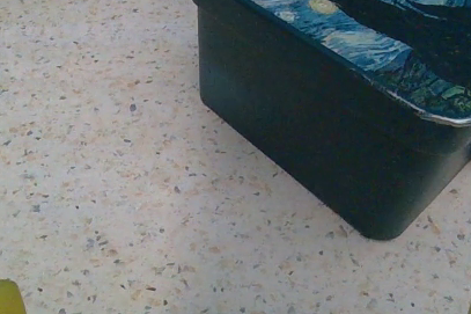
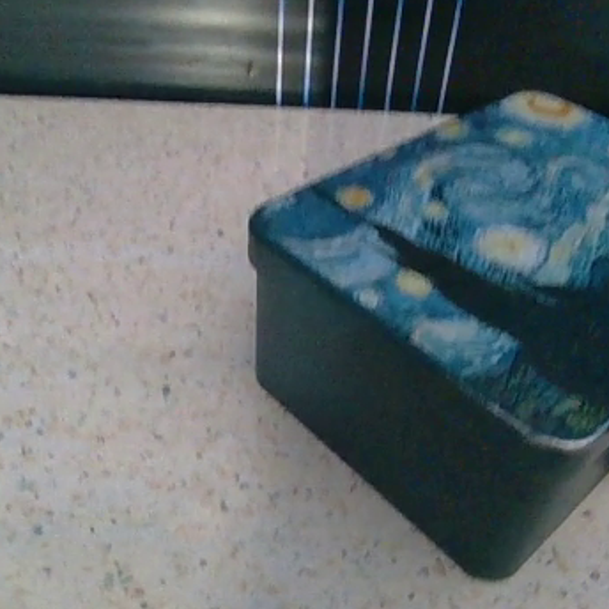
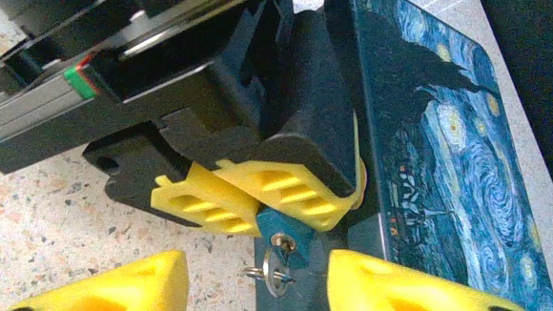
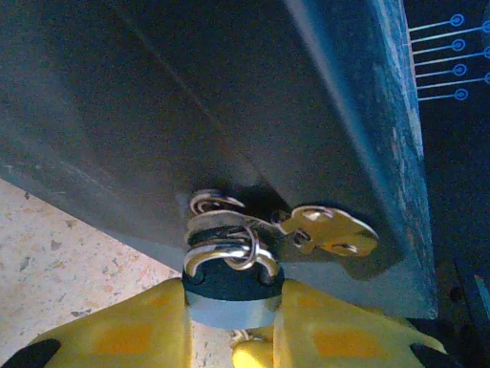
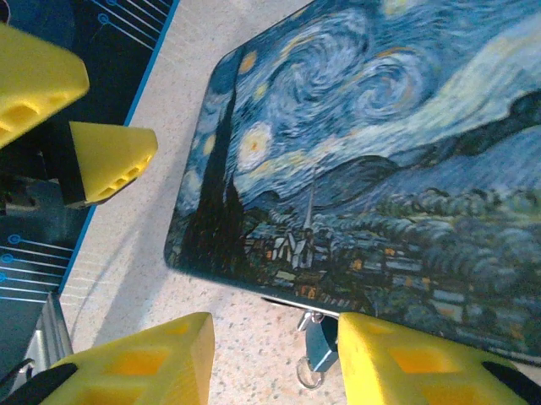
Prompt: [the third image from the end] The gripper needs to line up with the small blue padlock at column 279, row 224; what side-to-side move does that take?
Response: 0.007 meters right.

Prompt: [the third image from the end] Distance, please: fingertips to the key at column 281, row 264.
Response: Approximately 0.028 meters.

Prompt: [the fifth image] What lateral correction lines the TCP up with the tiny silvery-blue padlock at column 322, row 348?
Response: 0.023 meters right.

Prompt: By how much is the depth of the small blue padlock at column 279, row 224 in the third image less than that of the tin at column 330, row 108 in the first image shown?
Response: 0.051 meters.

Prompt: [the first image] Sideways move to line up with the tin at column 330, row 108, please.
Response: 0.030 meters right.

